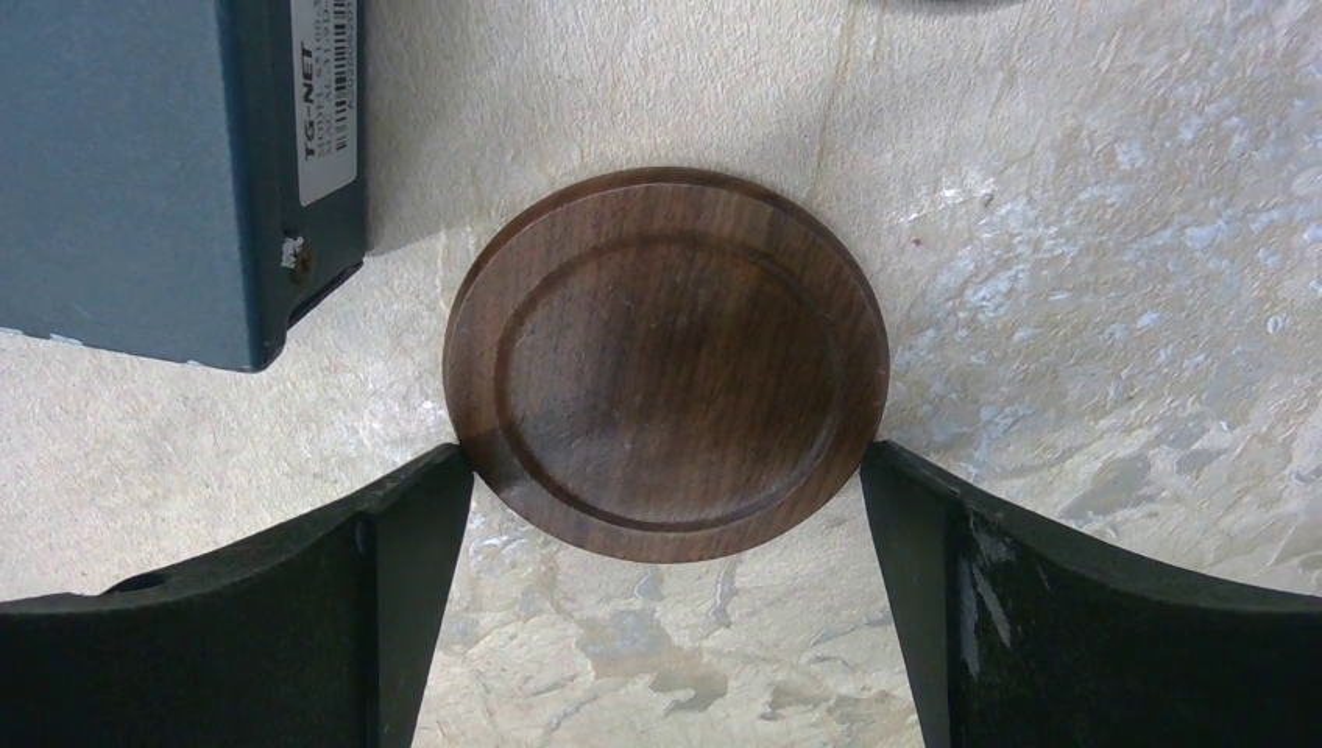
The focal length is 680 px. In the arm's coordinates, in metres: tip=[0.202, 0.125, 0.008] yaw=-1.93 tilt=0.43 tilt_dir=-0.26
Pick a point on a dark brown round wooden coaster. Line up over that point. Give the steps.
Dark brown round wooden coaster: at (668, 357)
Where the gripper would land: (666, 454)
Error right in the picture: about 0.001 m
Error up in the picture: about 0.027 m
Picture right, in the arm's axes = (cos(yaw), sin(yaw)) = (cos(-1.93), sin(-1.93)) = (-0.352, -0.936)
Picture up, in the arm's axes = (-sin(yaw), cos(yaw)) = (0.936, -0.352)
Move = error right * picture right + error up * picture up = 0.001 * (-0.352, -0.936) + 0.027 * (0.936, -0.352) = (0.025, -0.010) m
Target = tip + move = (0.202, 0.125) + (0.025, -0.010) = (0.227, 0.115) m
Distance to move = sqrt(0.025^2 + (-0.010)^2) = 0.027 m
Lined up before the move (within 0.02 m)? 0.027 >= 0.02, so no
